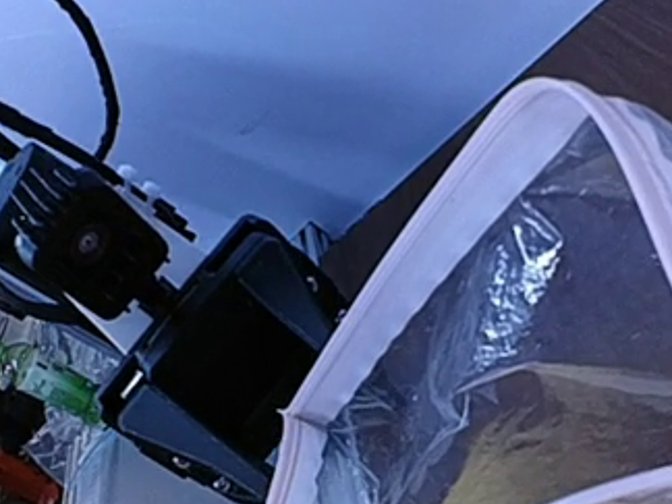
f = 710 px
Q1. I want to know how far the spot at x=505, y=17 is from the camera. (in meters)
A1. It's 0.692 m away.

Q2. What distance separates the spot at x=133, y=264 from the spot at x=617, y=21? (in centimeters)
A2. Roughly 55.1 cm.

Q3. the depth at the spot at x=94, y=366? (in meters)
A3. Roughly 1.033 m.

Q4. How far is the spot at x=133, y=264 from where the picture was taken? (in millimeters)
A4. Looks like 229 mm.

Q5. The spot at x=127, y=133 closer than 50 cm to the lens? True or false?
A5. false

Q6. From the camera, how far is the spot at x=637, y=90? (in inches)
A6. Maybe 21.5 in.

